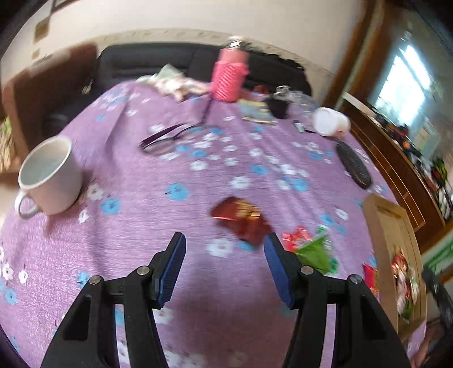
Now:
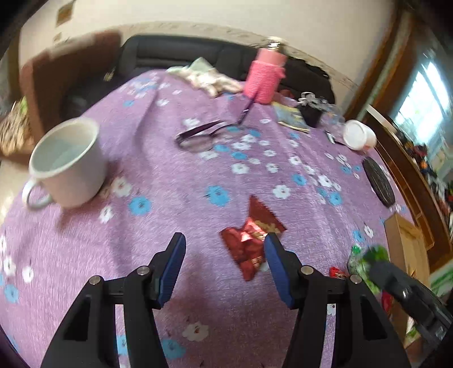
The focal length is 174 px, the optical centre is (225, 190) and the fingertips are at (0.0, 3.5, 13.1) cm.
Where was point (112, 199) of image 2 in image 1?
[87, 203]
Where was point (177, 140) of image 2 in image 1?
[141, 146]
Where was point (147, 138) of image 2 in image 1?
[117, 146]
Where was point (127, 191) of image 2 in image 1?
[99, 195]
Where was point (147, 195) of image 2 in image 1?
[116, 197]
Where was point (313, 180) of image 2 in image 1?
[275, 169]
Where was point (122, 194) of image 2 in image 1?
[96, 198]
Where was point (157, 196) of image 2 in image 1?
[125, 197]
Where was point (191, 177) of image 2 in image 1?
[154, 178]
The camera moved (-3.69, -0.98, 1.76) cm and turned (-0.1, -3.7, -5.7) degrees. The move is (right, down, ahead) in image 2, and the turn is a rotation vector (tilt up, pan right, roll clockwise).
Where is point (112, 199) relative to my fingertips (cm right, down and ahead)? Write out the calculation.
Match in image 1: (87, 203)
Lens distortion: too large to triangulate
Estimated depth ≈ 14.6 cm
Right of the camera ≈ -11.2 cm
Down from the camera ≈ 0.9 cm
From the fingertips = (right, down, depth) - fingertips = (-11.2, 0.9, 14.6) - (0.0, 3.5, 13.1) = (-11.2, -2.6, 1.5) cm
If I closed now, would that point be between the fingertips? no
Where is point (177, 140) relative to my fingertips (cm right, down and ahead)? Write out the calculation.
Match in image 1: (141, 146)
Lens distortion: too large to triangulate
Estimated depth ≈ 21.0 cm
Right of the camera ≈ -6.2 cm
Down from the camera ≈ -6.4 cm
From the fingertips = (right, down, depth) - fingertips = (-6.2, -6.4, 21.0) - (0.0, 3.5, 13.1) = (-6.2, -9.9, 7.9) cm
If I closed now, would that point be between the fingertips? no
